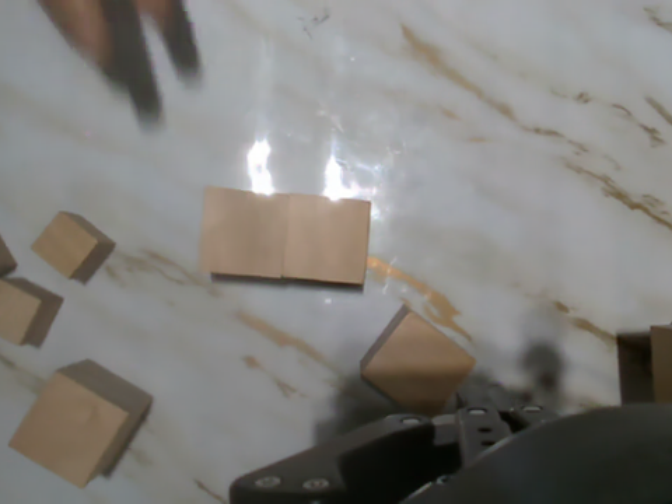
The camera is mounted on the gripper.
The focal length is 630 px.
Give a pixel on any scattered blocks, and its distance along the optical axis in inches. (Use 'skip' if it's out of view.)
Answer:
x=279, y=237, 14.7 inches
